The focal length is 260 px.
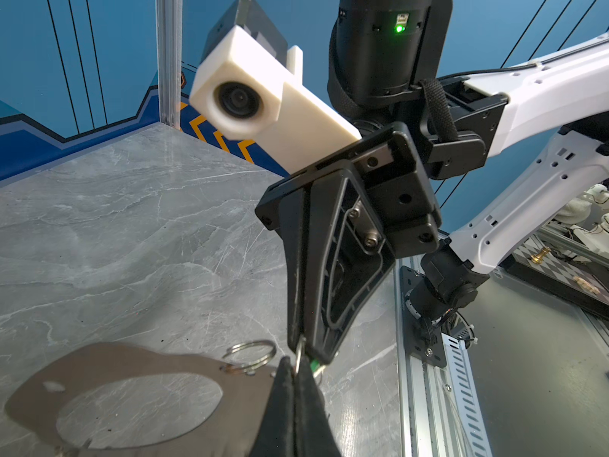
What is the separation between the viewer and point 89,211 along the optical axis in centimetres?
42.4

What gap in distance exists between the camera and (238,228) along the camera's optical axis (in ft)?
1.688

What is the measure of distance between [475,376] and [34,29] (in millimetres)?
917

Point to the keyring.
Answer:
(262, 360)

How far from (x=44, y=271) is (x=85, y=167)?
0.808 ft

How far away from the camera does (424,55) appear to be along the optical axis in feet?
0.559

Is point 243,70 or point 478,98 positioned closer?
point 243,70

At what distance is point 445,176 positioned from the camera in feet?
0.699

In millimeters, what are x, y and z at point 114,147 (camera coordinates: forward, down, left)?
(567, -175, 437)

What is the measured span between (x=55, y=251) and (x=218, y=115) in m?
0.410

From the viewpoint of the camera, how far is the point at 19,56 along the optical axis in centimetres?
39.4

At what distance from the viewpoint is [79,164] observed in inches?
19.38

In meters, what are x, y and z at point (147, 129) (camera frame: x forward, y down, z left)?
(0.663, -0.248, 0.422)

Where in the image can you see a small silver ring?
(300, 352)

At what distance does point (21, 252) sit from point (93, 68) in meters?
0.391

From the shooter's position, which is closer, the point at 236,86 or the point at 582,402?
the point at 236,86

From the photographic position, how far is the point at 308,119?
13.1 centimetres

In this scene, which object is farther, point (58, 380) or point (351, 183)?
point (58, 380)

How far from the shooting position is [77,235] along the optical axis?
0.386 m
